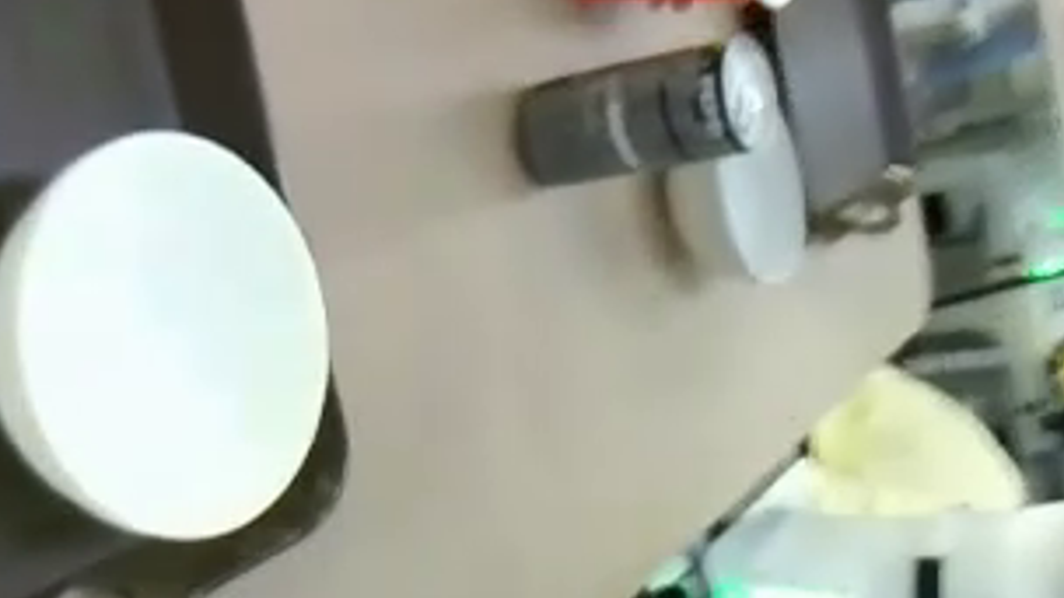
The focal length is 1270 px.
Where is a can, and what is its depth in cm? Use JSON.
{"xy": [701, 103], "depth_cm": 51.8}
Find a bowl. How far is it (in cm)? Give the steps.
Pixel: (155, 347)
Edges: (155, 134), (155, 536)
Apparent size = 536 - 134 = 402 px
Real size ≈ 11.0 cm
Depth = focal length * real size / apparent size = 1270 * 11.0 / 402 = 34.8 cm
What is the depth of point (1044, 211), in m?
2.70
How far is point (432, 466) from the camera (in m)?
0.53
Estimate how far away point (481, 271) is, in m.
0.56
